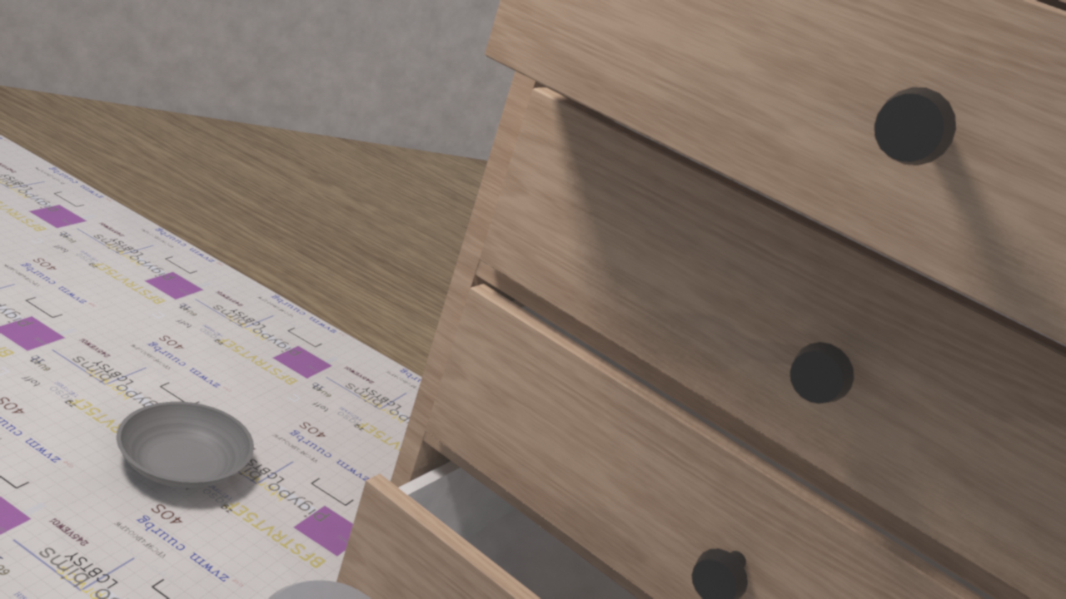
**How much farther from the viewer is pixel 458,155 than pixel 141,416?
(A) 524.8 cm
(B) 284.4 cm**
B

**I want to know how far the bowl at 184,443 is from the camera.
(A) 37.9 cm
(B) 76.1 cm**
B

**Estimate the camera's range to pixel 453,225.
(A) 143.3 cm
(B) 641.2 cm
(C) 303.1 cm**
C

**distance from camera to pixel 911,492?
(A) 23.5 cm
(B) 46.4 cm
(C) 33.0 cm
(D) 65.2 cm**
B

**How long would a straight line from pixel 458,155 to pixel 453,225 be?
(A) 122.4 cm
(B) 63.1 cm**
B

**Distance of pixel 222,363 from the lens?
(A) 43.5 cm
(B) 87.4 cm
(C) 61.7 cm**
B

